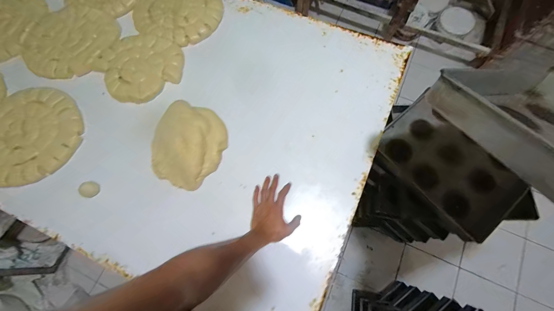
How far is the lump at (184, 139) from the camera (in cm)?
73.4
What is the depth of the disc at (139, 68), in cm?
82.5
